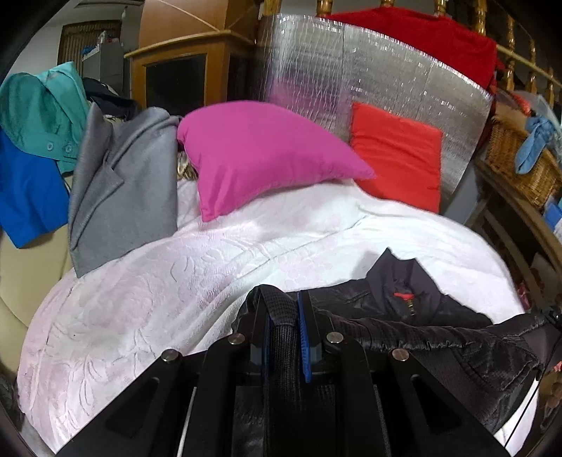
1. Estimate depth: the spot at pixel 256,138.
13.0 inches
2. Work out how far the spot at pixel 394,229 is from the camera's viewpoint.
18.7 inches
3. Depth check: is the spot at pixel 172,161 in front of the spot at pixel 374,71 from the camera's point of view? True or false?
true
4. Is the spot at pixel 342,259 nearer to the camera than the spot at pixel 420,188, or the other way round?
the spot at pixel 342,259
